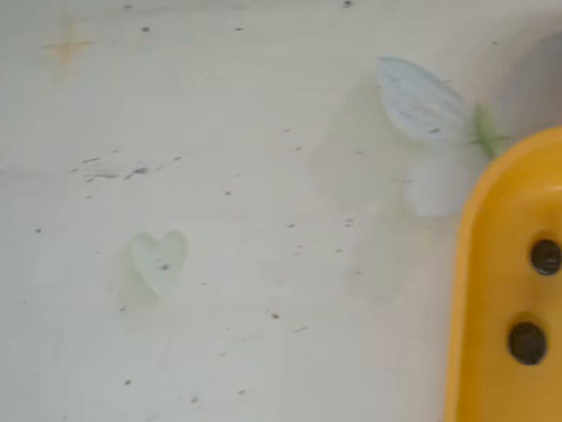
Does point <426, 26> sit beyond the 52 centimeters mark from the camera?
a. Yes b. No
b
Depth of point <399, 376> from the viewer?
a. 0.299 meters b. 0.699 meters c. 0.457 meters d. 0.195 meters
a
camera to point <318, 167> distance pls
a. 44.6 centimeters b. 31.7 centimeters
b
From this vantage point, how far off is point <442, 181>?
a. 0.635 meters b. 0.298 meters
b
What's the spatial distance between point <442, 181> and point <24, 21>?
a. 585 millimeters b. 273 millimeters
b
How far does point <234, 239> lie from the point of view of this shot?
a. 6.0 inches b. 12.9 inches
b
